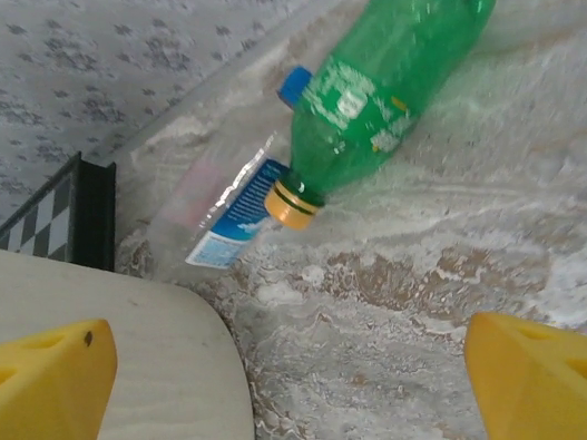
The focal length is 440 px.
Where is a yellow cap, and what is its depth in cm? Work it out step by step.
Location: (285, 206)
Endpoints: (269, 194), (310, 222)
Size in the image = sqrt((310 - 269)^2 + (222 - 194)^2) = 50 px
Physical size ≈ 2.8 cm
Depth = focal length * physical size / size in the image = 440 * 2.8 / 50 = 24.6 cm
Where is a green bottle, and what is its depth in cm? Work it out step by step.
Location: (423, 17)
Endpoints: (324, 60), (415, 121)
Size in the image = sqrt((415 - 324)^2 + (121 - 60)^2) = 110 px
Physical size ≈ 5.7 cm
Depth = focal length * physical size / size in the image = 440 * 5.7 / 110 = 22.8 cm
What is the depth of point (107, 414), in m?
0.199
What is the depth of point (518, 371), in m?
0.074
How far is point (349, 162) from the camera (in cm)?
22.7
